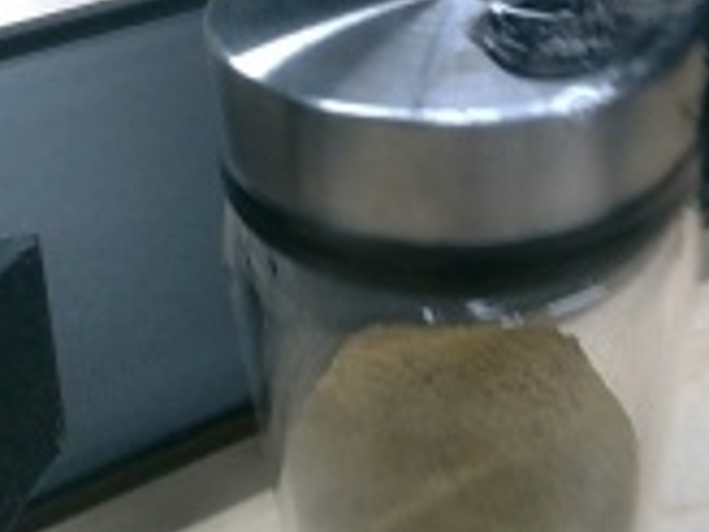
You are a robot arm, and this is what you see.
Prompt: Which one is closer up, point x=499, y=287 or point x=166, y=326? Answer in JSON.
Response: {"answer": "point x=499, y=287"}

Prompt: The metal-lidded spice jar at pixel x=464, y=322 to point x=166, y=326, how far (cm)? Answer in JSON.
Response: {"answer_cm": 14.5}

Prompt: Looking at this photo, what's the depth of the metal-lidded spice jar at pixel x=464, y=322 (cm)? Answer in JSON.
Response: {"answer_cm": 11.7}

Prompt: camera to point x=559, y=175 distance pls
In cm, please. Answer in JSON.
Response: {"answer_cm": 10.5}

